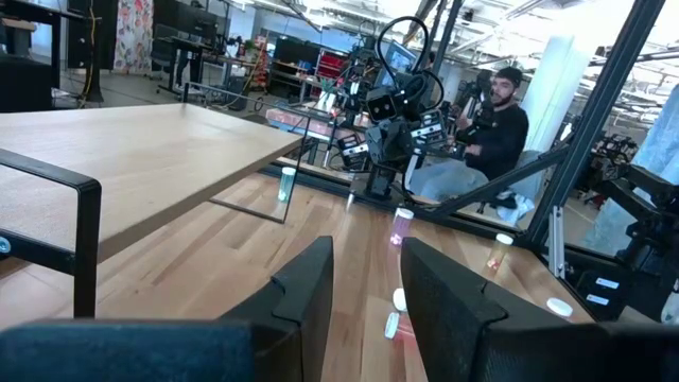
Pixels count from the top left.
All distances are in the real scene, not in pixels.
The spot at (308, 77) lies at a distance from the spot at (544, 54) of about 238.3 centimetres.
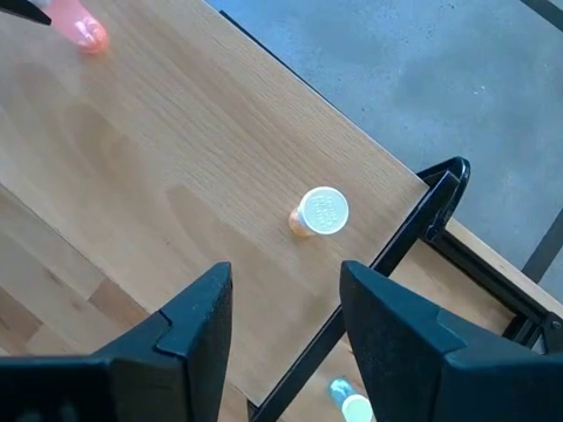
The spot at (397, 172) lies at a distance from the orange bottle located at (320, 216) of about 10.3 centimetres.
